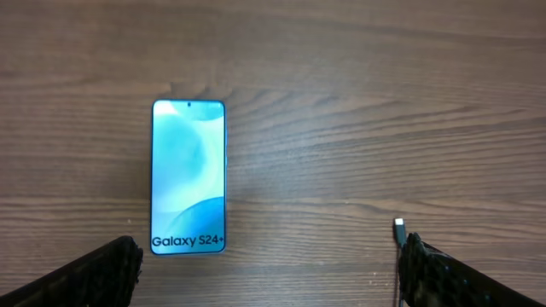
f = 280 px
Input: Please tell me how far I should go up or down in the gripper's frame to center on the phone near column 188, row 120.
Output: down 2.3 cm
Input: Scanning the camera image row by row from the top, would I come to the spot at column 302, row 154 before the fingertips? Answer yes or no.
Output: yes
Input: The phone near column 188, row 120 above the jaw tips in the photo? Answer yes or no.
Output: yes
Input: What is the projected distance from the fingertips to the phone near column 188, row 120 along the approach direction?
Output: 20.2 cm
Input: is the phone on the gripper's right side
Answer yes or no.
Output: no
